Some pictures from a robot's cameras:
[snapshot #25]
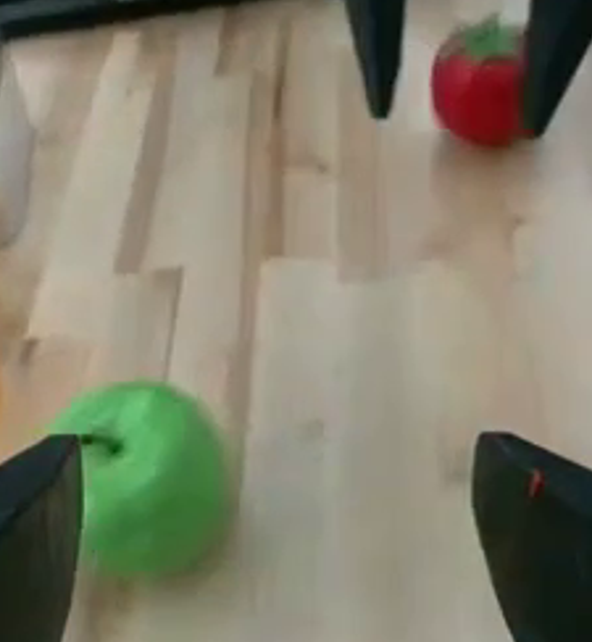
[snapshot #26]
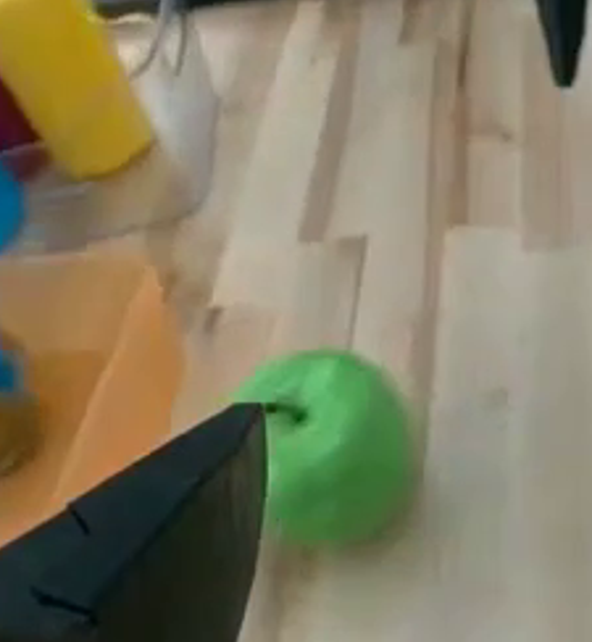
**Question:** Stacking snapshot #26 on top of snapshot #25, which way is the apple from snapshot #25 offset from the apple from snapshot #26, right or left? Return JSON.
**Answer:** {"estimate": "left"}

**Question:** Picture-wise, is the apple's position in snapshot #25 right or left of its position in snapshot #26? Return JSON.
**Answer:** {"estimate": "left"}

